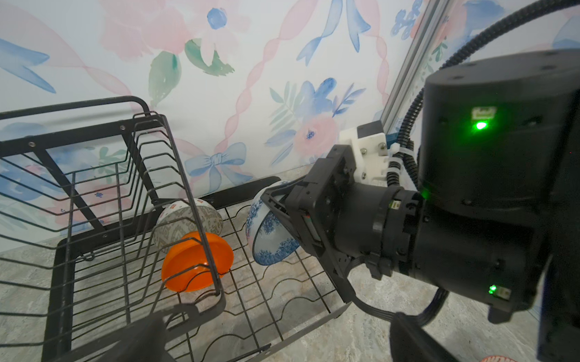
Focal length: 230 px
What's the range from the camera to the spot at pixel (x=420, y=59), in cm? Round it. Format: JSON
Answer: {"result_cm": 60}
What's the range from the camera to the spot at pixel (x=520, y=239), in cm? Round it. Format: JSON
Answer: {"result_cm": 11}
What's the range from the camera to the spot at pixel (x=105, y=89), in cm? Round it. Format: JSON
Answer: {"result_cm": 35}
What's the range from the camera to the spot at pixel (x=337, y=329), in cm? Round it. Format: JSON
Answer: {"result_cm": 39}
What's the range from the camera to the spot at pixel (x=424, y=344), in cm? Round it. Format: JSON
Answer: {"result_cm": 7}
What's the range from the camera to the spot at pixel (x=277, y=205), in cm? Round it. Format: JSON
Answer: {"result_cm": 24}
